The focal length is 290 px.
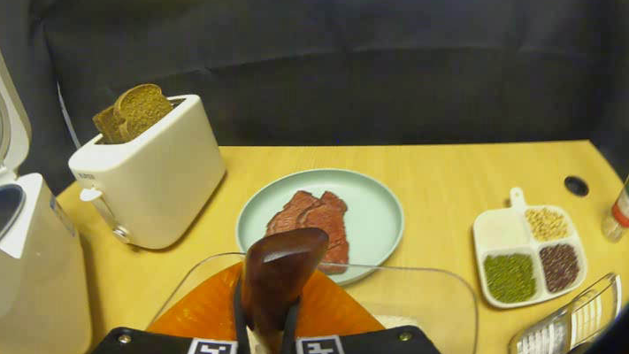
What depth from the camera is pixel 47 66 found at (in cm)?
45.5

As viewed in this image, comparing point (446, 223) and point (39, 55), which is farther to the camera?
point (39, 55)

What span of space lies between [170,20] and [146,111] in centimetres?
31.0

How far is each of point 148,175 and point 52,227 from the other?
0.149 meters

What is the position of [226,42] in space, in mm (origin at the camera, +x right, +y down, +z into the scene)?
(-158, -285, 459)

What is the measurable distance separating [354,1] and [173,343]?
1.694 feet

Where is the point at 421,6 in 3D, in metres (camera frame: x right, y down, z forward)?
(0.197, -0.309, 0.372)

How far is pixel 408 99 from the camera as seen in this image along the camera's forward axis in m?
0.477

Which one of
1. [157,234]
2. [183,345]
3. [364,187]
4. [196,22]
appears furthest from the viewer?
[196,22]

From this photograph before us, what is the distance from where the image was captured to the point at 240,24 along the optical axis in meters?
0.434

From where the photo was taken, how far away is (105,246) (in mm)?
342

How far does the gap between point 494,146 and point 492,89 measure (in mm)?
116

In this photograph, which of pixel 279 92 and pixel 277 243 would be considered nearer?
pixel 277 243

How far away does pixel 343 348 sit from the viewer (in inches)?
2.89

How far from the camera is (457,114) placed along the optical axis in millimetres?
474

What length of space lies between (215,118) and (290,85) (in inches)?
7.42

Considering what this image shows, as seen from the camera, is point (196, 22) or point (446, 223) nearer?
point (446, 223)

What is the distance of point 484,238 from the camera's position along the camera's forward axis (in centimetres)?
28.5

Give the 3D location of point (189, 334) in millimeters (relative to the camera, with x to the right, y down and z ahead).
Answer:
(-39, 65, 78)

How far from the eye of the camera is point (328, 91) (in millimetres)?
495

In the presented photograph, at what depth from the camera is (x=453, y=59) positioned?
41.8 centimetres

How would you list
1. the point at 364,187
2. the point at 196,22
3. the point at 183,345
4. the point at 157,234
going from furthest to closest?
the point at 196,22 > the point at 364,187 > the point at 157,234 > the point at 183,345

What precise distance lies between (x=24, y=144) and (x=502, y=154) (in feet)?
2.362
